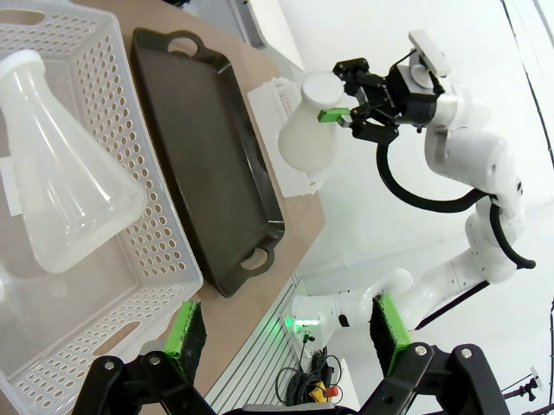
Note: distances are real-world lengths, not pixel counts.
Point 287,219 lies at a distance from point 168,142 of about 42 centimeters.
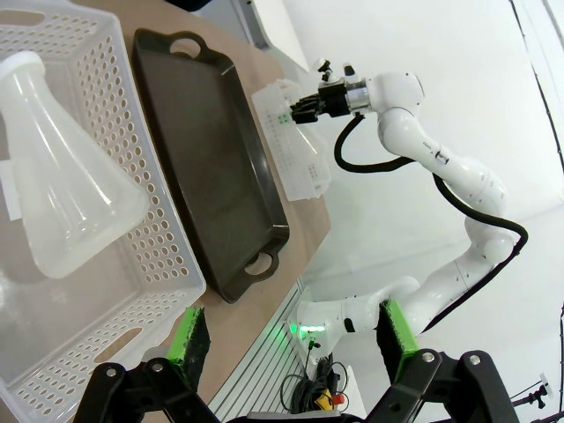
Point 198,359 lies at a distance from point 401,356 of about 8 centimeters.
